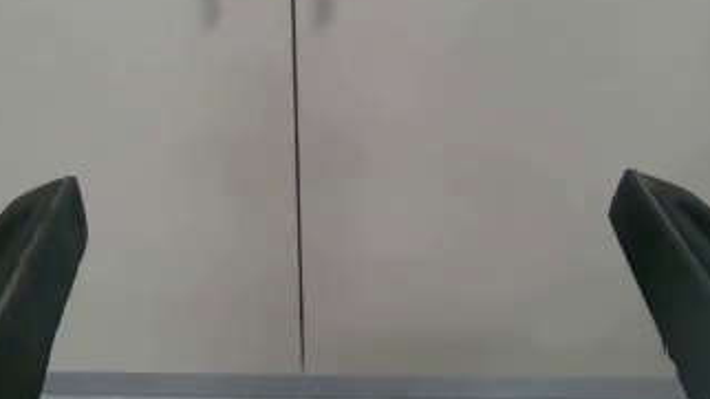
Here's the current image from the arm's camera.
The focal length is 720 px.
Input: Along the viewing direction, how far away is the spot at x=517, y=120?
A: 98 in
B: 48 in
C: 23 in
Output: C: 23 in
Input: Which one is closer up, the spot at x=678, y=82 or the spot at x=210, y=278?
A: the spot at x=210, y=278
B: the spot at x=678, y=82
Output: B: the spot at x=678, y=82
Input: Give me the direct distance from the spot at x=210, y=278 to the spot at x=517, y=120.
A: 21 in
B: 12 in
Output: B: 12 in
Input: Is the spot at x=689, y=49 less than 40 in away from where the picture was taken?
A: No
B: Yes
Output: B: Yes
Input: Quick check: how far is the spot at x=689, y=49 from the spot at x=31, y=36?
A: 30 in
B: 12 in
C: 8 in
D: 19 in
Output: D: 19 in
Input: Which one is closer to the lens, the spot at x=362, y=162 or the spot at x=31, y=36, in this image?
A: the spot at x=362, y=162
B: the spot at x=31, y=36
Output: B: the spot at x=31, y=36
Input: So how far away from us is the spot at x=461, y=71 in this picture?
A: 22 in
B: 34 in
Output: A: 22 in
